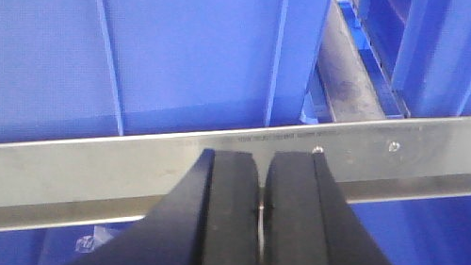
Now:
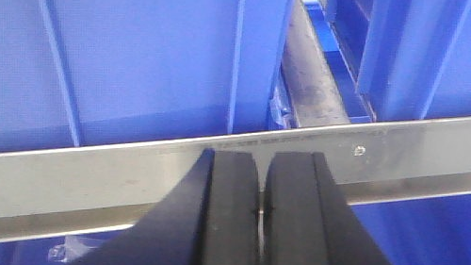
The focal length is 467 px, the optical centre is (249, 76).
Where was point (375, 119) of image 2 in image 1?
[409, 115]
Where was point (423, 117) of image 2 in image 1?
[459, 114]
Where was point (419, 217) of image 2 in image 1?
[444, 218]
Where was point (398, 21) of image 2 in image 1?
[438, 18]
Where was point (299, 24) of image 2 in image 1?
[333, 21]
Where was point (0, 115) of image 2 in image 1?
[51, 103]
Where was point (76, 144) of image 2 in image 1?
[121, 134]
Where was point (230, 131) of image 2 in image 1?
[267, 124]
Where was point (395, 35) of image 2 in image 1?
[433, 32]
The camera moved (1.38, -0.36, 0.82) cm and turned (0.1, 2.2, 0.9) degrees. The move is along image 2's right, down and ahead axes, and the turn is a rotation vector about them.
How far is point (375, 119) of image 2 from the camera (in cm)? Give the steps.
Same point in image 1: (409, 115)
Lens distortion: small
With the camera's turn undone = (409, 115) rotated by (-0.1, -2.2, -0.9) degrees = (390, 113)
Disparity in x = 390 − 375 = 15 px
Pixels from centre = 390 − 249 = 141 px
Depth = (focal length × move right − pixels from centre × move ahead) ÷ disparity = (467 × 1.38 − 141 × 0.82) ÷ 15 = (644.46 − 115.62) ÷ 15 = 528.84 ÷ 15 = 35.3 cm
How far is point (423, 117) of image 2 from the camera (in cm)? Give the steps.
Same point in image 1: (459, 114)
Lens distortion: small
With the camera's turn undone = (459, 114) rotated by (-0.1, -2.2, -0.9) degrees = (438, 111)
Disparity in x = 438 − 423 = 15 px
Pixels from centre = 438 − 249 = 189 px
Depth = (focal length × move right − pixels from centre × move ahead) ÷ disparity = (467 × 1.38 − 189 × 0.82) ÷ 15 = (644.46 − 154.98) ÷ 15 = 489.48 ÷ 15 = 32.6 cm
